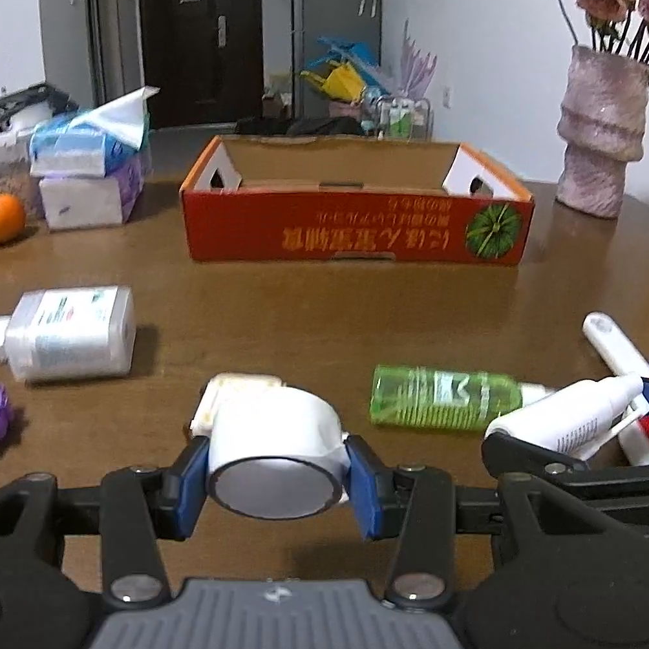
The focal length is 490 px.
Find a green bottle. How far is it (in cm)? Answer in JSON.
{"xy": [444, 398], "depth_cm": 25.1}
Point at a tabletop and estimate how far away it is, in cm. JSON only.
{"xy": [282, 311], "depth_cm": 37.4}
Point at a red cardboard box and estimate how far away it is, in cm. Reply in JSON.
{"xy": [357, 220], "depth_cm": 41.4}
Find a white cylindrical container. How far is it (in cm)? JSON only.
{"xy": [275, 447], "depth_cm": 12.6}
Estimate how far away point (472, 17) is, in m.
1.370
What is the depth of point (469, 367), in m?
0.315
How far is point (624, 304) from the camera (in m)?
0.381
